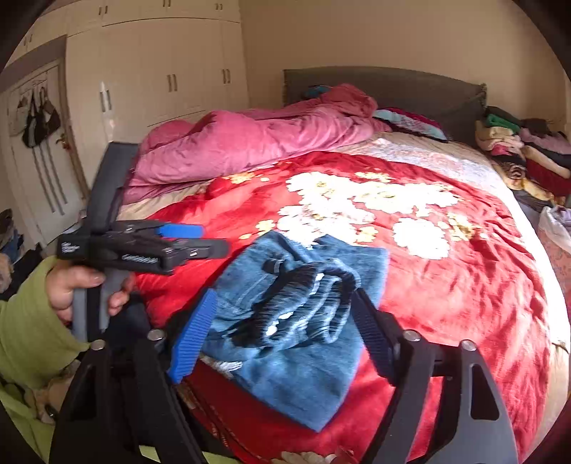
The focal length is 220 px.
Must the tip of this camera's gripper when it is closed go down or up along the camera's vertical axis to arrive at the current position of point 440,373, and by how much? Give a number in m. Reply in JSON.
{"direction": "down", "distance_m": 0.019}

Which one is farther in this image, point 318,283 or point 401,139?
point 401,139

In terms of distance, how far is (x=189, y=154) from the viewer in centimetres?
56.8

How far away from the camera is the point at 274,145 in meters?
0.703

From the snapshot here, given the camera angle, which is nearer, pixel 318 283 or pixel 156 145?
pixel 318 283

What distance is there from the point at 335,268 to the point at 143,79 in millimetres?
2565

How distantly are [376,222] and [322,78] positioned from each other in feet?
7.213

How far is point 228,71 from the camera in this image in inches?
87.32

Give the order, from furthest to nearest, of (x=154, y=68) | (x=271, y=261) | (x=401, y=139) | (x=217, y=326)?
(x=154, y=68), (x=401, y=139), (x=271, y=261), (x=217, y=326)

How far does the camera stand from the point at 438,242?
315mm

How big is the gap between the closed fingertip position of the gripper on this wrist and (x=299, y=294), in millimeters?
74

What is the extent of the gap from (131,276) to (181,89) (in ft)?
8.526

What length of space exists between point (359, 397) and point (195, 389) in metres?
0.191

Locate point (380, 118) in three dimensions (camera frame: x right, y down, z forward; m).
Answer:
(0.743, -0.892, 1.391)

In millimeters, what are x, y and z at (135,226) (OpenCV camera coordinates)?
(-164, -9, 204)

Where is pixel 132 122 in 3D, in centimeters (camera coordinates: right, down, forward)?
(-154.2, -114.7, 162.9)

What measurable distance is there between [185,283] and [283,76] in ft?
9.049

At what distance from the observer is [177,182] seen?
2.016 ft

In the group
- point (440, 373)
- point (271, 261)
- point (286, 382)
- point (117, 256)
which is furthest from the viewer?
point (271, 261)

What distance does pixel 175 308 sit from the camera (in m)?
0.270

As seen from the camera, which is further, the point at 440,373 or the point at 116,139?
the point at 116,139

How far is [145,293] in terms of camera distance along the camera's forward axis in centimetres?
30.1

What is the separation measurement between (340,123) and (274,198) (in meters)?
0.804

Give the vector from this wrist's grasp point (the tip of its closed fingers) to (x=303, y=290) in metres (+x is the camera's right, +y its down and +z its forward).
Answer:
(0.018, 0.015, 0.073)

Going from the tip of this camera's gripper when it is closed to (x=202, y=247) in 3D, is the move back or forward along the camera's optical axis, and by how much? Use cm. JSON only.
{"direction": "forward", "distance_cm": 5.7}

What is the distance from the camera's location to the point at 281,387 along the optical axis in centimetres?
17.0

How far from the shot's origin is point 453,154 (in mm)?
912
